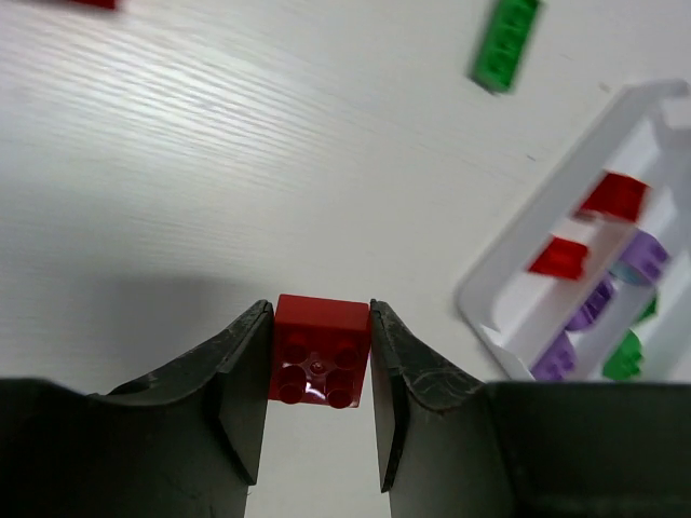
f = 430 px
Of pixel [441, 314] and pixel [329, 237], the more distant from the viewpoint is pixel [441, 314].
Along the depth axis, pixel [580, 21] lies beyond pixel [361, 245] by 44 mm.
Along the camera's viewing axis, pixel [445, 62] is 276 mm out.
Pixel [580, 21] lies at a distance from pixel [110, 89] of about 335 mm.
